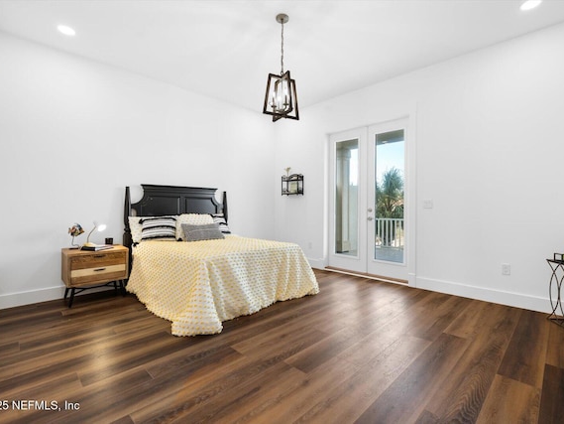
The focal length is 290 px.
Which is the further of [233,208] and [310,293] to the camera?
[233,208]

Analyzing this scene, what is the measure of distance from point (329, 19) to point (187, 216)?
9.73ft

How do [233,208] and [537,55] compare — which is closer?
[537,55]

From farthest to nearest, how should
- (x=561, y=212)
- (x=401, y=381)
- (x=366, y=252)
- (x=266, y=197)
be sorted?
(x=266, y=197) > (x=366, y=252) > (x=561, y=212) > (x=401, y=381)

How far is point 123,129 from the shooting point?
12.6 feet

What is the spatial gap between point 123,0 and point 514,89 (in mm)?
4012

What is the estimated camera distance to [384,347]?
2153 millimetres

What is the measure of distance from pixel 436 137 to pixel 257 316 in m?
3.07

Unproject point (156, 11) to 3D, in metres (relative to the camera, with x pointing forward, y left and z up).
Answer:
(2.74, 1.18, 1.89)

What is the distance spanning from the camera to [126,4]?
8.72ft

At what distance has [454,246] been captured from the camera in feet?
11.4

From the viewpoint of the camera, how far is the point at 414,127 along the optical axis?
3796 mm

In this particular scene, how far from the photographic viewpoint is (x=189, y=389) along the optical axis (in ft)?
5.49

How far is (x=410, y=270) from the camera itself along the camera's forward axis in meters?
3.80

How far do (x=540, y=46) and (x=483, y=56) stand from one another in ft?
1.66

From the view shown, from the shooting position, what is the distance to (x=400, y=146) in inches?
160

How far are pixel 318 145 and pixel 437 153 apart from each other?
1980 mm

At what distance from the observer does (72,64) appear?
3490 millimetres

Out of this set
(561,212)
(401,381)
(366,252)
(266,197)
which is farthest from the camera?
(266,197)

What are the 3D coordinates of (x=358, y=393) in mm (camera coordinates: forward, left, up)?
(1614, -435, -1029)

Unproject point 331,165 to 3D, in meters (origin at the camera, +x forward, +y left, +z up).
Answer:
(4.94, -0.87, 0.81)

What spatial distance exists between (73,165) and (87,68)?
4.01ft

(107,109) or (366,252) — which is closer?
(107,109)
